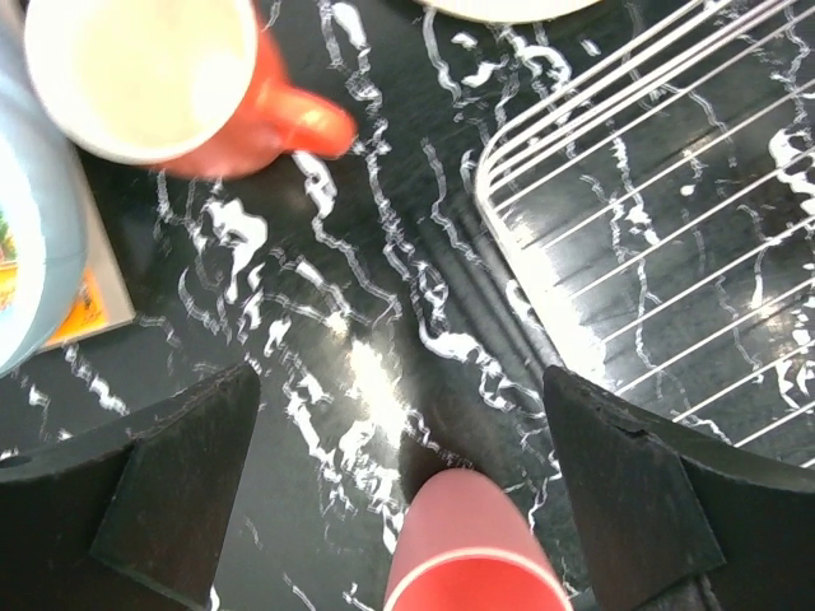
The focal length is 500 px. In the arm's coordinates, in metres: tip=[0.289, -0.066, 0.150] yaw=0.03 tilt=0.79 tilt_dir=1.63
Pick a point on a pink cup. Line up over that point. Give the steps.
Pink cup: pixel (467, 554)
Going straight down, the gripper lands at: (411, 324)
Error right in the picture ≈ 0.025 m
Error up in the picture ≈ -0.078 m
Picture right, in the arm's axes = (cos(yaw), sin(yaw)) = (cos(0.03), sin(0.03)) = (1.000, 0.030)
Picture up, in the arm's axes = (-sin(yaw), cos(yaw)) = (-0.030, 1.000)
Move = error right × picture right + error up × picture up = 0.025 × (1.000, 0.030) + (-0.078) × (-0.030, 1.000) = (0.027, -0.077) m
Goal = tip + move = (0.289, -0.066) + (0.027, -0.077) = (0.316, -0.143) m
Distance to move = √(0.027² + (-0.077)²) = 0.082 m
Lined up to begin with (within 0.02 m)? 0.082 ≥ 0.02, so no
